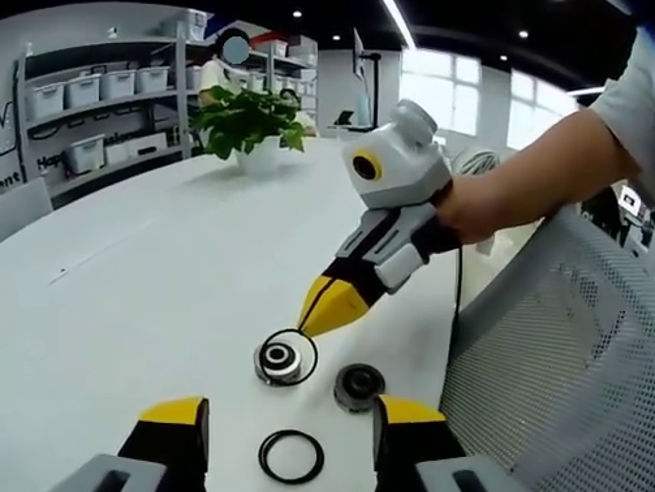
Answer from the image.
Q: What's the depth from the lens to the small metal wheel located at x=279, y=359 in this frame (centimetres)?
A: approximately 21.5 cm
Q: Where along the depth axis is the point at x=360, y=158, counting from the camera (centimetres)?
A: approximately 21.0 cm
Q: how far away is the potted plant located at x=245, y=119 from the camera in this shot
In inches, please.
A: approximately 28.6 in
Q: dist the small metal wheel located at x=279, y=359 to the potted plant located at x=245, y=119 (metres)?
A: approximately 0.723 m
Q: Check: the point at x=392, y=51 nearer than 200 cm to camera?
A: nope
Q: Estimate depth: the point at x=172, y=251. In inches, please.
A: approximately 15.7 in
